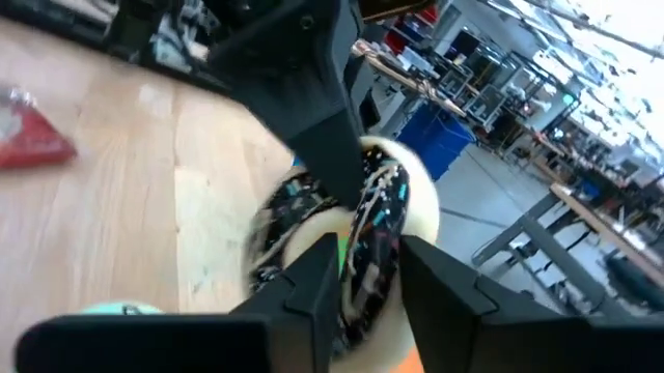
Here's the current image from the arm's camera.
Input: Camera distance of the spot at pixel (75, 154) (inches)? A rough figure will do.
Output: approximately 12 in
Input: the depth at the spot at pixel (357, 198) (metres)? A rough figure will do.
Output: approximately 0.12 m
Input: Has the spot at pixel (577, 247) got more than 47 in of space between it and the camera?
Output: yes
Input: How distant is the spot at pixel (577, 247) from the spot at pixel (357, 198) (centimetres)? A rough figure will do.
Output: approximately 330 cm
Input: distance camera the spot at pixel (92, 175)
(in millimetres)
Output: approximately 304 mm
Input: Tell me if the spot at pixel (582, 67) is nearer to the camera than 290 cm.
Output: no
